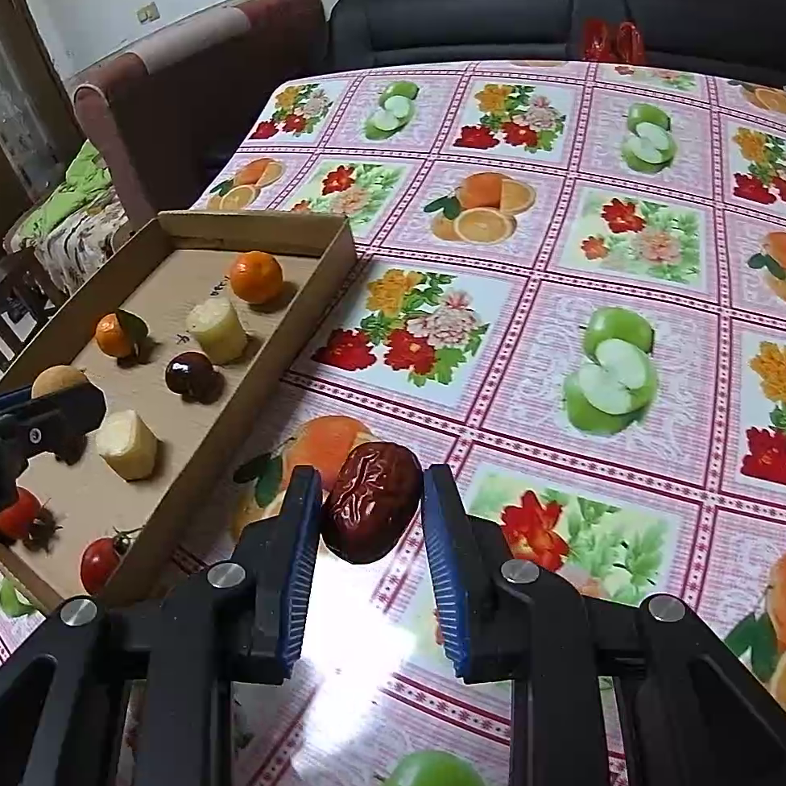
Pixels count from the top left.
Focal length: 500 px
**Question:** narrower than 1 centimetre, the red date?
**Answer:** No.

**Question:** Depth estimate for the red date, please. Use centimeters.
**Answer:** ~11.0 centimetres.

